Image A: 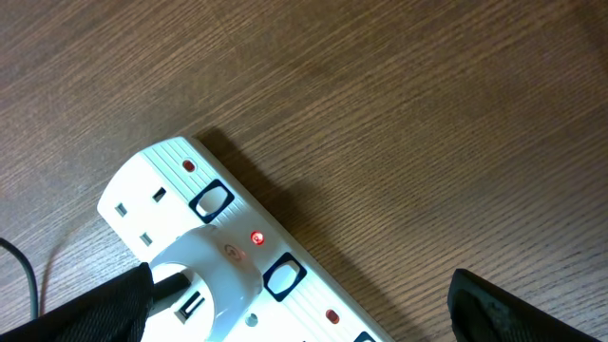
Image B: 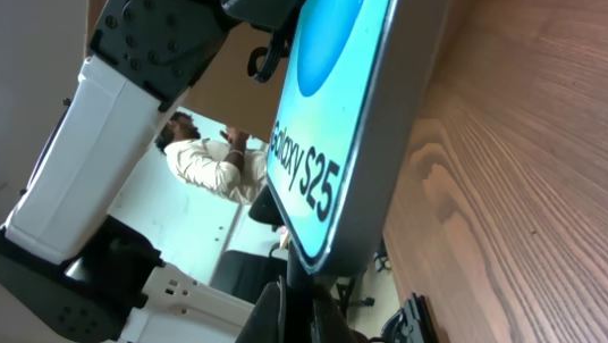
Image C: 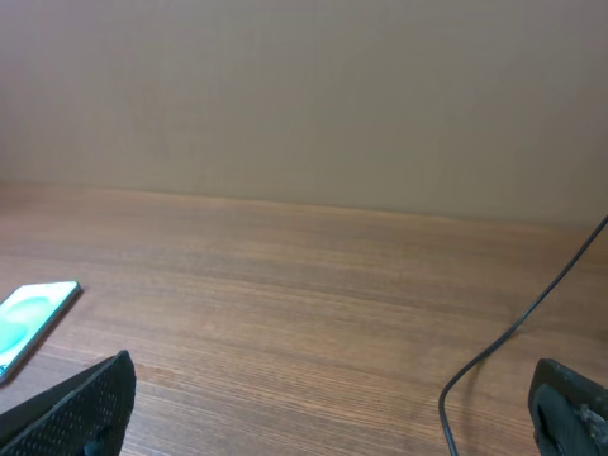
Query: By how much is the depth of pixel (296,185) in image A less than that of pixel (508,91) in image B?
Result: 331 mm
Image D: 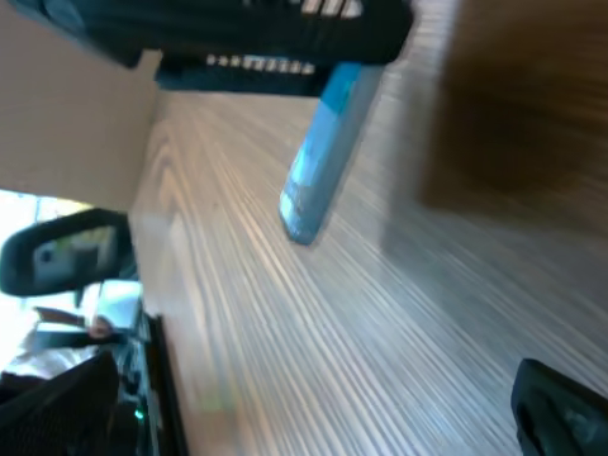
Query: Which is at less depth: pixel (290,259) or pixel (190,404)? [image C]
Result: Pixel (190,404)
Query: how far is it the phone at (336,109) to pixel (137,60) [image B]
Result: Around 200 mm
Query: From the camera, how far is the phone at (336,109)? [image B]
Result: Around 56 mm
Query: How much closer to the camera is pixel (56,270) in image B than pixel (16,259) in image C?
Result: 259 mm
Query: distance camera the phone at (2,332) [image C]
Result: Around 408 mm
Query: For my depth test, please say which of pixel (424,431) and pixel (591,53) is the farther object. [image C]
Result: Pixel (591,53)
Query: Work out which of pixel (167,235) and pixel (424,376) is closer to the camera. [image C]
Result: Pixel (424,376)
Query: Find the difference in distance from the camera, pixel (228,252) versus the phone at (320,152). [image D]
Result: Around 229 mm
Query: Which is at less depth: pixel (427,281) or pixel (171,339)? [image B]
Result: Pixel (171,339)
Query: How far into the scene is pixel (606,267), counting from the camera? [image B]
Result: Around 306 mm
